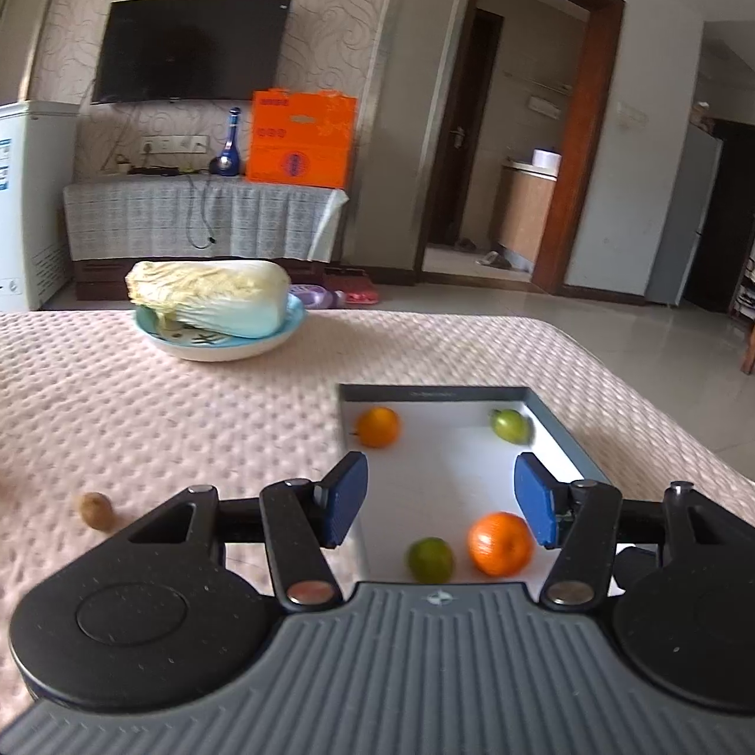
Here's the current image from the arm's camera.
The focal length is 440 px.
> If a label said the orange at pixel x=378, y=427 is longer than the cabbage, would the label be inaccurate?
Yes
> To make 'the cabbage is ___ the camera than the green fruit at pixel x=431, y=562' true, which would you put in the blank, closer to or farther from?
Farther from
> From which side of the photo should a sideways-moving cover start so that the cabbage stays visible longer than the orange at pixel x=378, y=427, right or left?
Right
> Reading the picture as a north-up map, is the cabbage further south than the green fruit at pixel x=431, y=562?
No
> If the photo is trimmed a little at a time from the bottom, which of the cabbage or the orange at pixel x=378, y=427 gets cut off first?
The orange
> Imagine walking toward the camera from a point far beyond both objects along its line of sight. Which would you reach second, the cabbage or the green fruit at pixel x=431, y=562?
The green fruit
